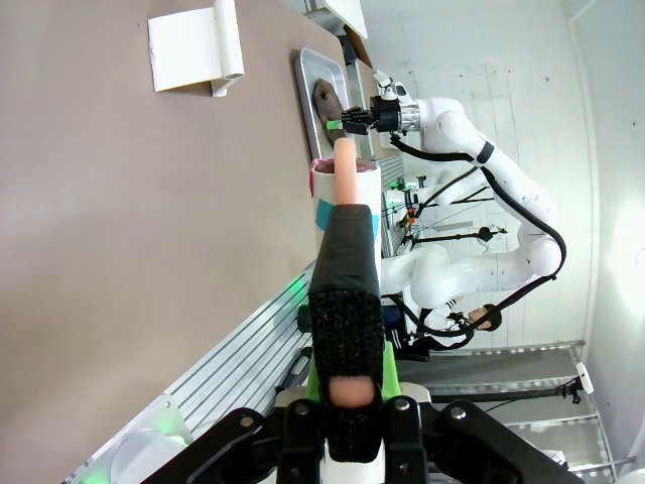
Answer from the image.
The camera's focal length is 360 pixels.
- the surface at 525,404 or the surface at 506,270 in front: surface at 506,270
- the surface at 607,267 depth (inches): 114
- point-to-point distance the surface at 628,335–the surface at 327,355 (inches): 139
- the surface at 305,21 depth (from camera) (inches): 31
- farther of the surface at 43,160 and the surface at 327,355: surface at 43,160
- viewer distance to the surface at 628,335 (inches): 94
